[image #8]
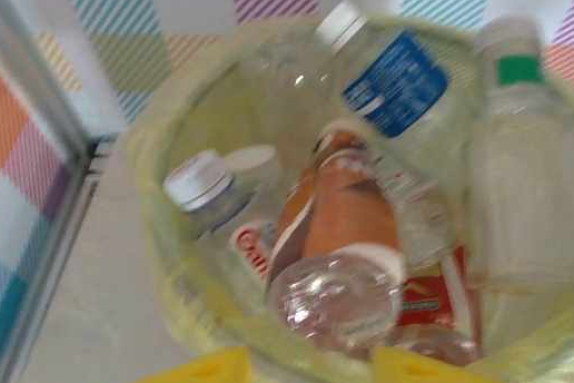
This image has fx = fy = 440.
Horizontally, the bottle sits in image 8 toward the right.
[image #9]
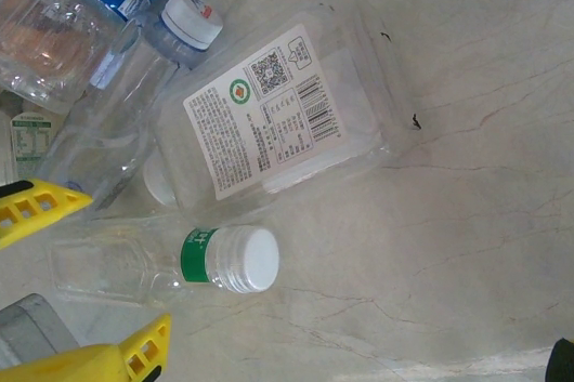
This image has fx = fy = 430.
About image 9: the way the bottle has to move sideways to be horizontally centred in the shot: right.
